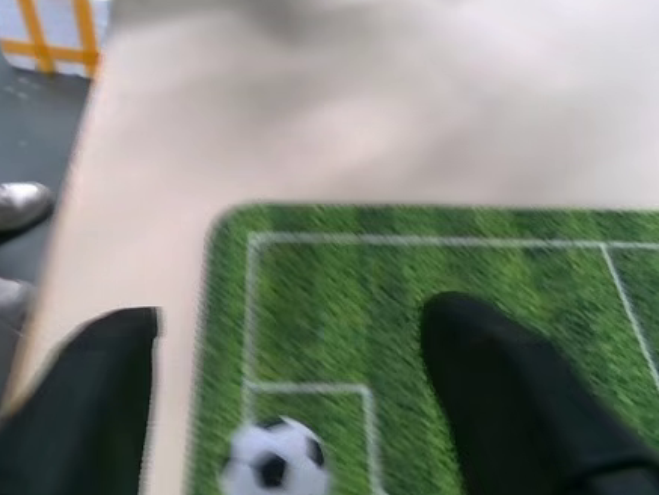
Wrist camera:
So how far away from us is the point at column 350, row 267 in this picture (centimeters)?
About 16.9 centimetres.
Depth check: is the point at column 29, row 415 in front of the point at column 442, row 26 from the camera's point of view? (Y/N)
Y.
Find out if the point at column 153, row 224 is farther than 13 centimetres from the camera
(Y/N)
Y.
What's the camera depth reading for the point at column 584, row 285 (centimeters)?
About 17.1 centimetres.
